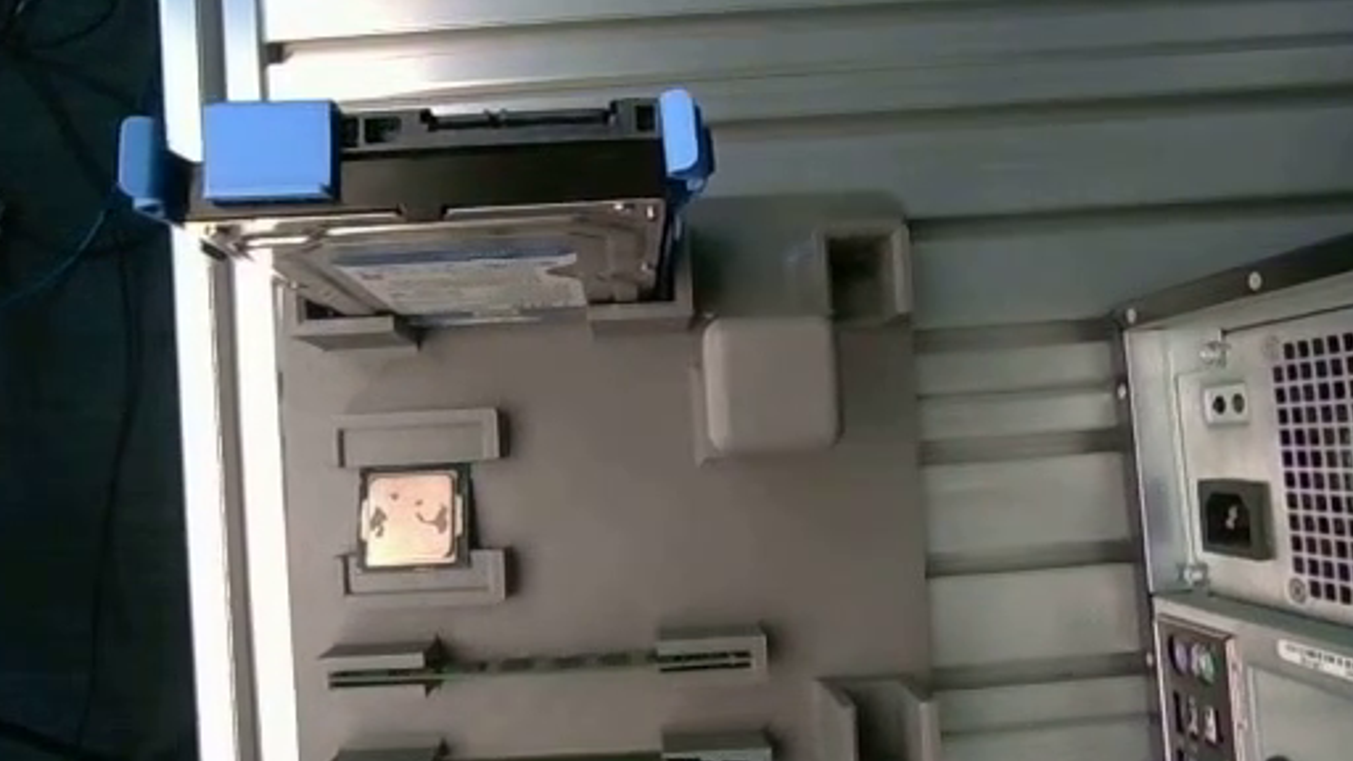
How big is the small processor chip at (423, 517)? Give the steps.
Real size ~ 3.4 cm
Edge pixels: (360, 520), (462, 516)
Apparent size = sqrt((462 - 360)**2 + (520 - 516)**2) = 102 px
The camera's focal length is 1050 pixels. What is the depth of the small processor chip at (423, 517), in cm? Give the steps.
Distance = focal length * real size / apparent size = 1050 * 3.4 / 102 = 35.0 cm
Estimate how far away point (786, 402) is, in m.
0.224
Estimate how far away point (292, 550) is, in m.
0.360
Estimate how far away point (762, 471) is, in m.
0.362
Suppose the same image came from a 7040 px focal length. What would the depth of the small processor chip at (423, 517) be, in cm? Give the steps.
Distance = focal length * real size / apparent size = 7040 * 3.4 / 102 = 234.7 cm
